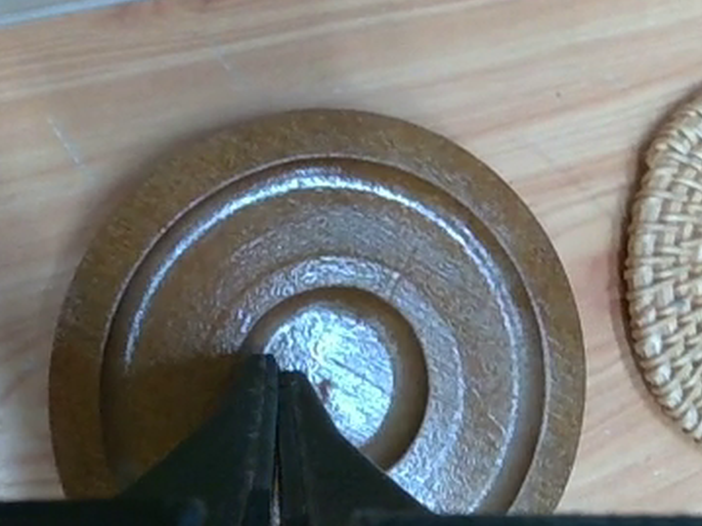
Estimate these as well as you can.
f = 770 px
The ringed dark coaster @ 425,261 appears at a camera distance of 154 millimetres.
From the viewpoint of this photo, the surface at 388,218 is 151 millimetres away.
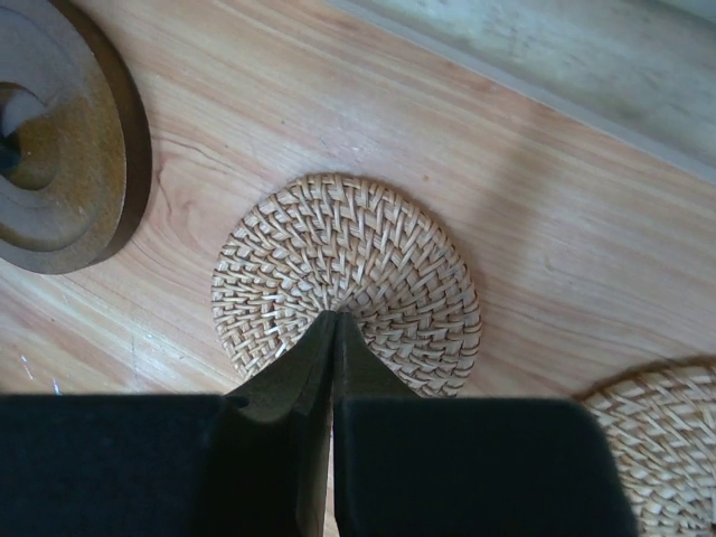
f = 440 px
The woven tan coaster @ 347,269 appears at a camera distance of 145 millimetres.
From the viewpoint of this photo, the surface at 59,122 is 157 millimetres away.
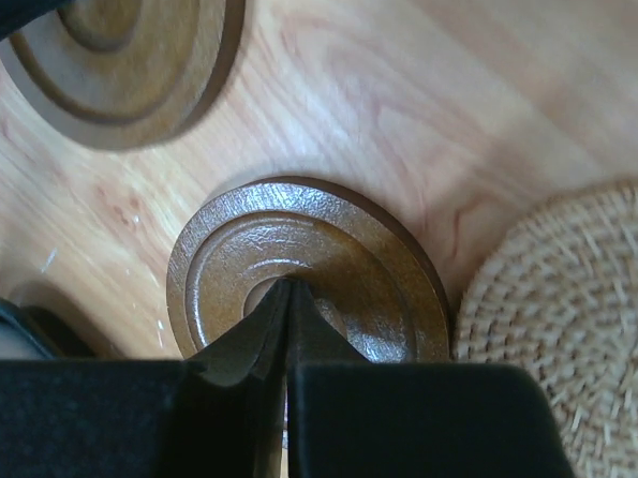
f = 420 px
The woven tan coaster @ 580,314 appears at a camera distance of 120 millimetres.
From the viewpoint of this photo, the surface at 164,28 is 138 millimetres away.
